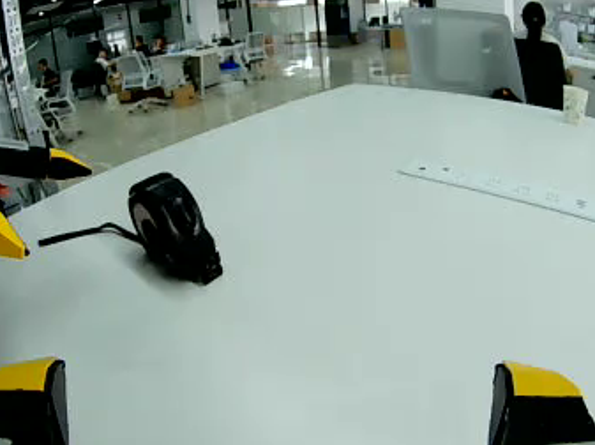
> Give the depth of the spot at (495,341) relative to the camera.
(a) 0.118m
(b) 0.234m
b
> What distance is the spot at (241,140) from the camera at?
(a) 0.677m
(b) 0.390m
a
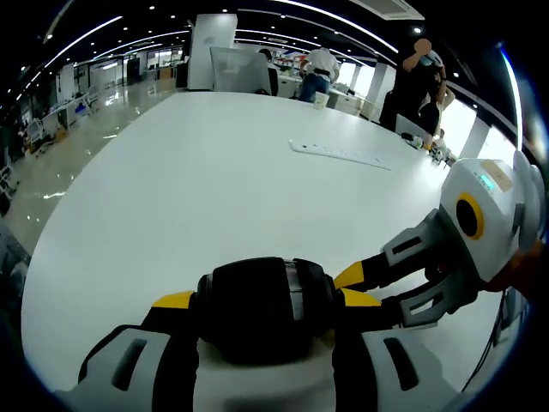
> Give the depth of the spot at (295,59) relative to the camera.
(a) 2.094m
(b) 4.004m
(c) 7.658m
b
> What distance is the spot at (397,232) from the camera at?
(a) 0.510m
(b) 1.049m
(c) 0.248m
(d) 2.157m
c
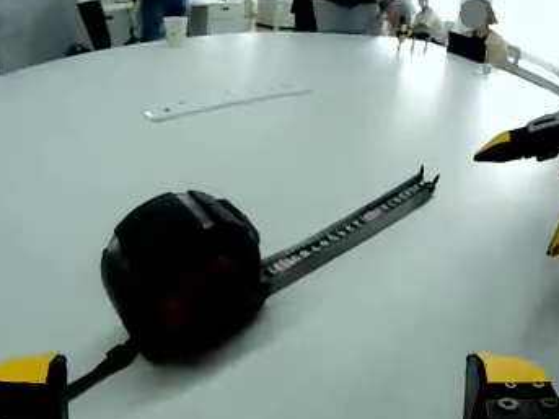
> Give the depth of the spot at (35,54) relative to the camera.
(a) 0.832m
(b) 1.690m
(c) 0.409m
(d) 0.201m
a
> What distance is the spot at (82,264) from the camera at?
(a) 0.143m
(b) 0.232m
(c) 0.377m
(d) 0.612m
b
